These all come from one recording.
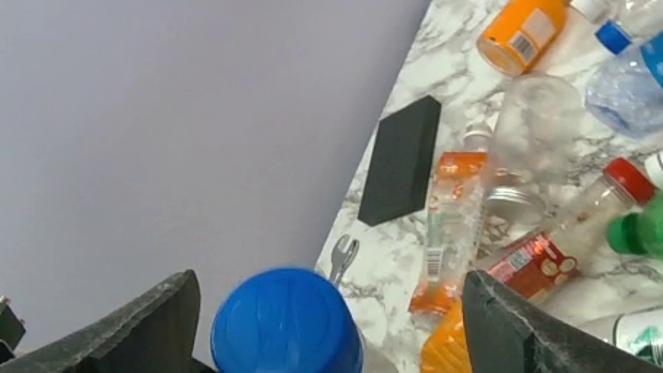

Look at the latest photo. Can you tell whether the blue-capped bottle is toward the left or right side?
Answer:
right
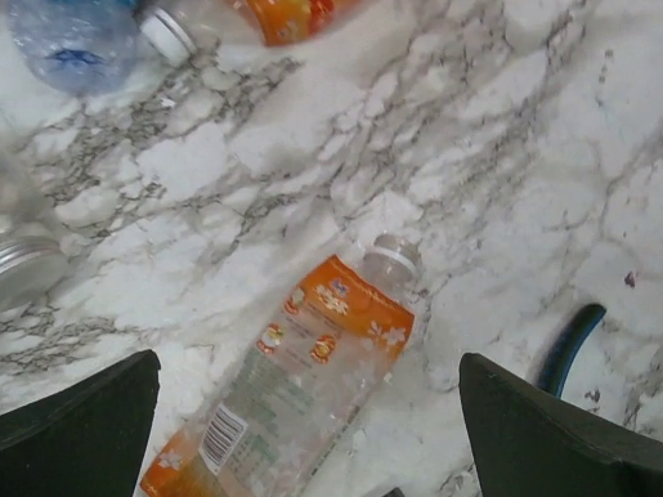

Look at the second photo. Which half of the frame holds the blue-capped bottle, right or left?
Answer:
left
